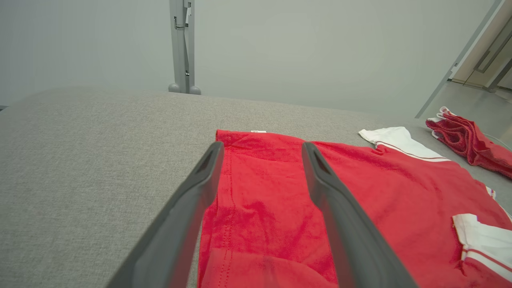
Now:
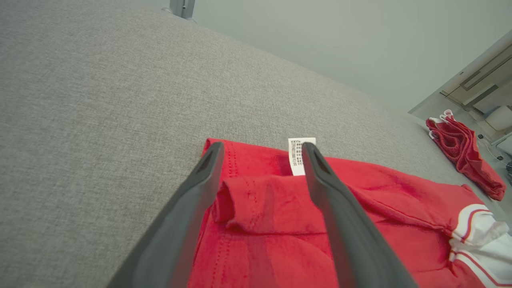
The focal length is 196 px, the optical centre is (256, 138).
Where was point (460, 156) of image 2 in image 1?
[467, 149]
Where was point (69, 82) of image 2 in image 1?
[105, 169]
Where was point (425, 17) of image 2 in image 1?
[397, 28]
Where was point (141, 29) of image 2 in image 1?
[151, 115]
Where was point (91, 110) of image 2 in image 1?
[122, 186]
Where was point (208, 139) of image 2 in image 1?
hidden
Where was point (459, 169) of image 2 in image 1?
[471, 162]
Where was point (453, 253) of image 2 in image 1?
[464, 251]
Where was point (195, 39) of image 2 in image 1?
[193, 110]
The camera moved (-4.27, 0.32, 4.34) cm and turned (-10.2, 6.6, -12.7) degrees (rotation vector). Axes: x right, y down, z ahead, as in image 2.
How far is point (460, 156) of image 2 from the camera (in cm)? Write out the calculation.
In image 1: (467, 149)
Lens distortion: too large to triangulate
Depth by eye: about 37.0 cm
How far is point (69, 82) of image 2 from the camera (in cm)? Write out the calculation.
In image 1: (105, 169)
Lens distortion: too large to triangulate
Depth by eye: about 14.8 cm
